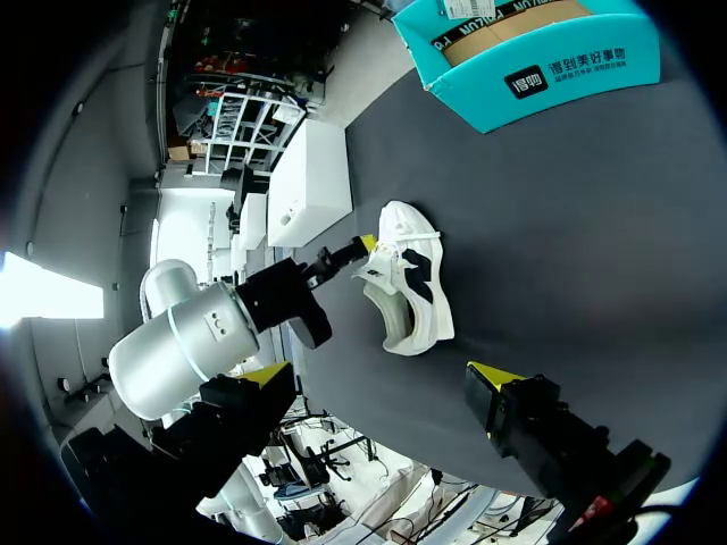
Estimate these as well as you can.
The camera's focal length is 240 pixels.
please estimate depth for the point at (318, 336)
A: 19.8 inches
B: 5.8 inches
C: 10.8 inches
C
please estimate depth for the point at (248, 152)
A: 208.5 inches
B: 62.3 inches
C: 139.4 inches
D: 93.2 inches
C
please estimate depth for the point at (301, 360)
A: 25.7 inches
B: 39.5 inches
B
please estimate depth for the point at (332, 98)
A: 196.2 inches
B: 20.2 inches
C: 91.9 inches
D: 43.1 inches
C
please estimate depth for the point at (239, 294)
A: 9.1 inches
B: 18.4 inches
C: 4.5 inches
A
please estimate depth for the point at (460, 422)
A: 42.4 inches
B: 15.2 inches
C: 25.3 inches
B
How much distance separates the camera from the point at (186, 354)?
A: 6.5 inches
B: 4.1 inches
A
